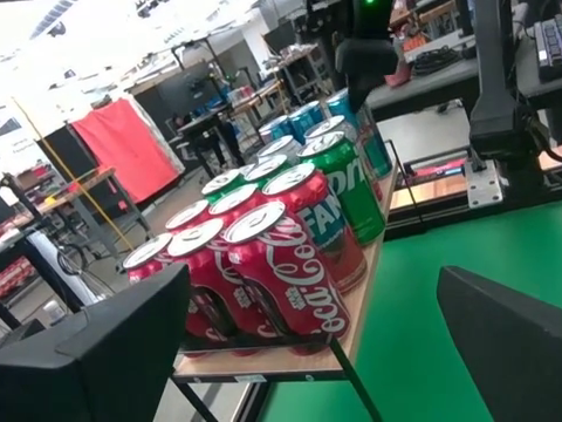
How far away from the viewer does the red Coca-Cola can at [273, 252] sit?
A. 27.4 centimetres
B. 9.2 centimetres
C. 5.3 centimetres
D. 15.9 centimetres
A.
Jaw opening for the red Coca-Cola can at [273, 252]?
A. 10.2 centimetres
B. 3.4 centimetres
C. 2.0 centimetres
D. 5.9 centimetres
D.
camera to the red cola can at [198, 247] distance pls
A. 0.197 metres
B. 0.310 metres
B.
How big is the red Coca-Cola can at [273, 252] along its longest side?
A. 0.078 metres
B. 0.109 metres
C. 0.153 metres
B.
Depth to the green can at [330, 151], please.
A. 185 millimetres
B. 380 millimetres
B.
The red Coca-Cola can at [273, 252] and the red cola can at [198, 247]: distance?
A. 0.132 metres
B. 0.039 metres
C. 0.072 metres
C.
